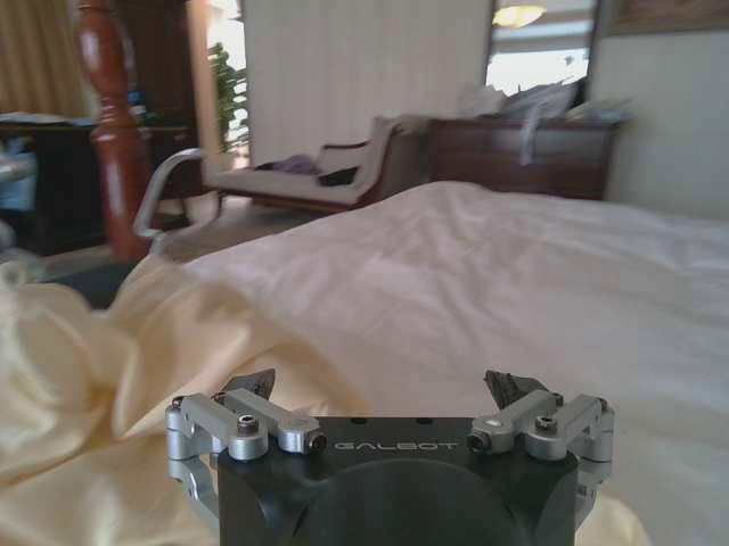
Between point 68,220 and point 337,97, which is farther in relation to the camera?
point 337,97

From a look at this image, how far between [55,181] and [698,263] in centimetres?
331.4

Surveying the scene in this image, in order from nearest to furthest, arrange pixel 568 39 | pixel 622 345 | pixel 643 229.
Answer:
1. pixel 622 345
2. pixel 643 229
3. pixel 568 39

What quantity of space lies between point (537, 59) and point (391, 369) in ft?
10.705

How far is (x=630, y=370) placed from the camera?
457 mm

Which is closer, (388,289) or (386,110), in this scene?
(388,289)

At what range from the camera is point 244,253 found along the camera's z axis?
79.7 centimetres

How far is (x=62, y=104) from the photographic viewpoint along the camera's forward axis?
448.3 centimetres

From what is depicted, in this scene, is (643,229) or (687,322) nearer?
(687,322)

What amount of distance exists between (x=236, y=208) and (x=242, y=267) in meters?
3.931

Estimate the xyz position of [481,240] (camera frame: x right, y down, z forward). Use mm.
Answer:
(251, -73, 921)

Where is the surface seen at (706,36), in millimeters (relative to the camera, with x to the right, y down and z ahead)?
(2040, -1408, 2611)

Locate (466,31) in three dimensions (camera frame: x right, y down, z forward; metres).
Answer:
(0.783, -1.802, 3.258)

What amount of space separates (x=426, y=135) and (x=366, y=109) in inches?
32.80

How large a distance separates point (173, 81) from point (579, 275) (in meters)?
4.984

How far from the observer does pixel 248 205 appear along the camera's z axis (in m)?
4.562

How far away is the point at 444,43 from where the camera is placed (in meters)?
3.356

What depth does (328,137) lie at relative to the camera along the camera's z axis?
4096 millimetres

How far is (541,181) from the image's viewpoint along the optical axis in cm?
284.1

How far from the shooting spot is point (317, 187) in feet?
11.202

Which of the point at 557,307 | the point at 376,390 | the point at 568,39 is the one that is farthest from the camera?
the point at 568,39

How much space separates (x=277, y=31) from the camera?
4069 millimetres

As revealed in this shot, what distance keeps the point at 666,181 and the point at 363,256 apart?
2.974 meters
